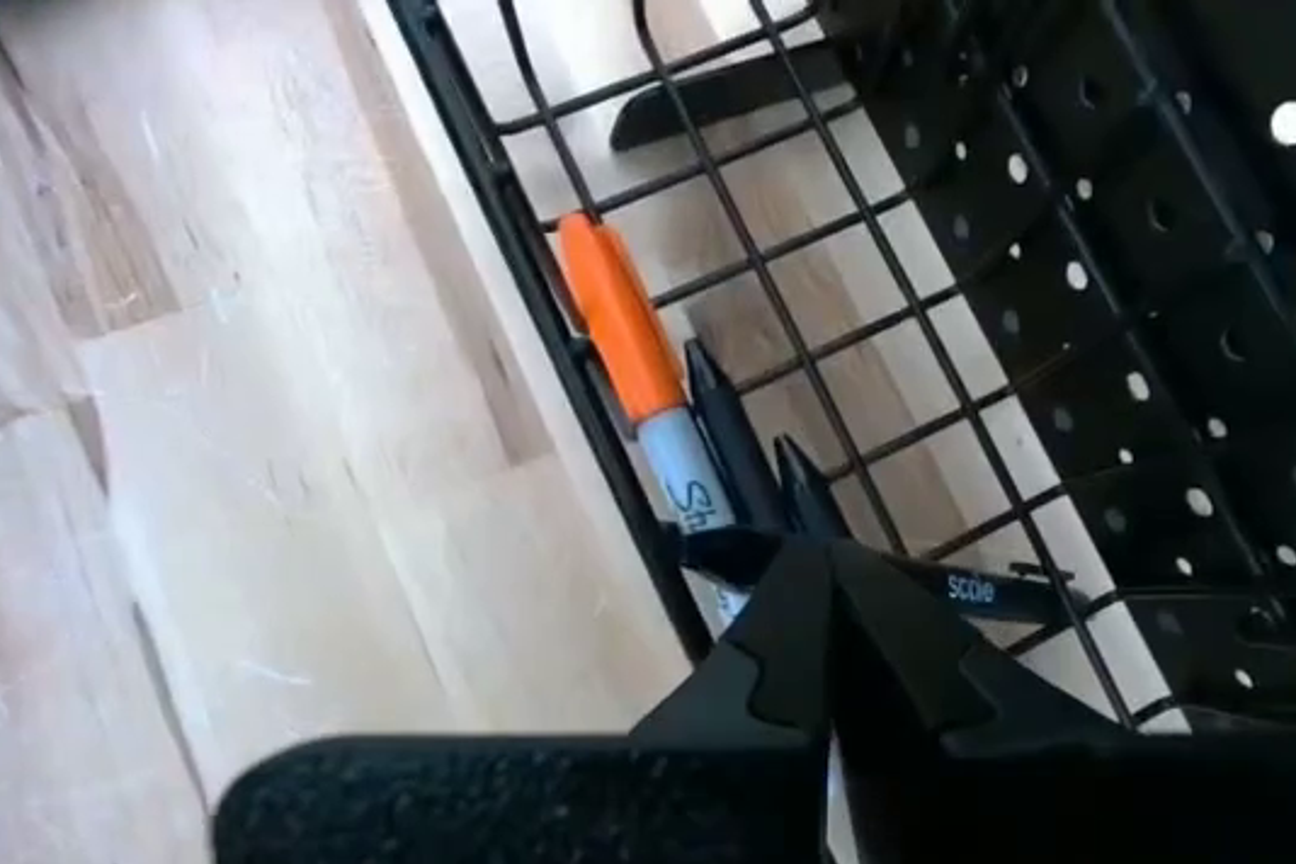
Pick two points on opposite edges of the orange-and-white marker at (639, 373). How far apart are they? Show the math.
True span ~ 1.5 cm
Opposite edges: (614, 385), (676, 357)
Span in the image = sqrt((676 - 614)**2 + (385 - 357)**2) = 68 px
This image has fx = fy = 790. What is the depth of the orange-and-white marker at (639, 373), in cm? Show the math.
Distance = focal length * true span / span in the image = 790 * 1.5 / 68 = 17.4 cm
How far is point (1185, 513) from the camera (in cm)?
15.6
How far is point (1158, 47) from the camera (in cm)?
12.2
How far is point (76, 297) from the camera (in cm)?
17.7
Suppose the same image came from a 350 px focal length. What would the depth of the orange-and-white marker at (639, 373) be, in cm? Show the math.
Distance = focal length * true span / span in the image = 350 * 1.5 / 68 = 7.7 cm
